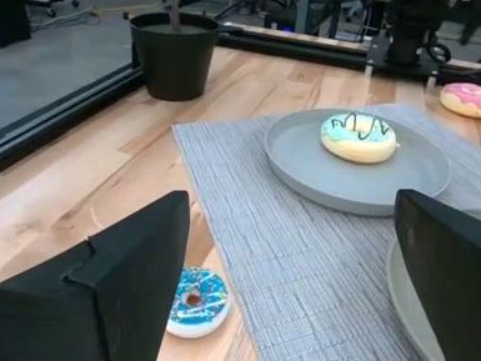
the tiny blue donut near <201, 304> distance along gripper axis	0.108 m.
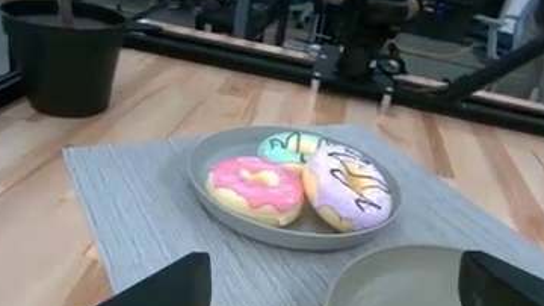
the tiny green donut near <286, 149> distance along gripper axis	0.351 m.
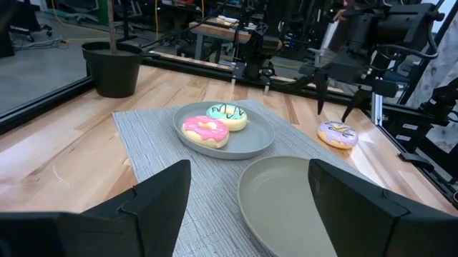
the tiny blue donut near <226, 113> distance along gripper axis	0.345 m.
